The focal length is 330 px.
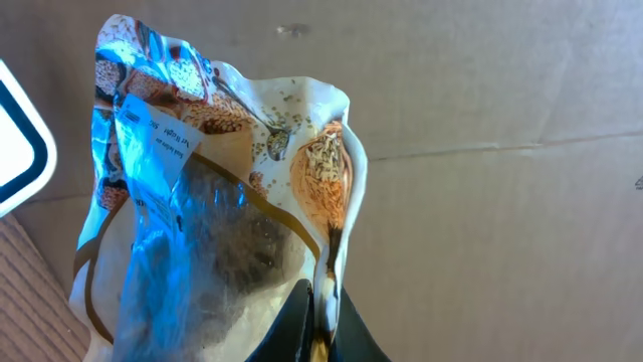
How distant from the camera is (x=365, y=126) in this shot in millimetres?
239

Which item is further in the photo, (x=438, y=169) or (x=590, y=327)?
(x=590, y=327)

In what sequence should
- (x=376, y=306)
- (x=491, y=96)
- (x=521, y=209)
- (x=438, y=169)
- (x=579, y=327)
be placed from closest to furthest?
(x=491, y=96) < (x=438, y=169) < (x=521, y=209) < (x=376, y=306) < (x=579, y=327)

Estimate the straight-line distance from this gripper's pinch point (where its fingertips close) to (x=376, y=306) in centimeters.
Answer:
25.2

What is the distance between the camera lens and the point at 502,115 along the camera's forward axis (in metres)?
0.239

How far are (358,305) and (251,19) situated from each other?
266 mm

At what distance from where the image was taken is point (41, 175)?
0.164m

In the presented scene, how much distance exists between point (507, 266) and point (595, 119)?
0.478ft

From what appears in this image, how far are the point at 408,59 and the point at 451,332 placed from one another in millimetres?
284

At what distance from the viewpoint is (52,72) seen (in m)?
0.215

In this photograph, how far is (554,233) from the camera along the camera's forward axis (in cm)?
29.2

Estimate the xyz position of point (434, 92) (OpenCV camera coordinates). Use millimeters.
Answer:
(82, -62, 229)

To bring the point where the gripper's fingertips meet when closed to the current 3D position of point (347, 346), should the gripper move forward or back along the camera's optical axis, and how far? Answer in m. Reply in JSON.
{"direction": "back", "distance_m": 0.036}

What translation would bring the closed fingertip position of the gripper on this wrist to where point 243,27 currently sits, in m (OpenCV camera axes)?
(-0.048, -0.133, 0.114)

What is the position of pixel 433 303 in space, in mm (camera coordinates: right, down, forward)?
(114, 123, 323)

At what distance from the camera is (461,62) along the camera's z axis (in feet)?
0.725

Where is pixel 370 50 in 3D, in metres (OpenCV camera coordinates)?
(0.034, -0.086, 0.217)

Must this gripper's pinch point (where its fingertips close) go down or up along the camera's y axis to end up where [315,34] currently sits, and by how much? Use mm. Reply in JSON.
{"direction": "up", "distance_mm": 129}

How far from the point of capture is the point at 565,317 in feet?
1.128

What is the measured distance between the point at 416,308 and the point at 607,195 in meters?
0.195

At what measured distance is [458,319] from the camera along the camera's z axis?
33.5 cm

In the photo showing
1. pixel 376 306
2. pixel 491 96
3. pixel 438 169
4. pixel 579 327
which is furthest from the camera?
pixel 579 327

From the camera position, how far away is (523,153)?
0.835 feet

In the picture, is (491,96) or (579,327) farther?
(579,327)

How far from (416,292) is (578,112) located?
0.202m

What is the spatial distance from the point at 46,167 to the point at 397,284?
0.279 meters

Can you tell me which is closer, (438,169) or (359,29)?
(359,29)
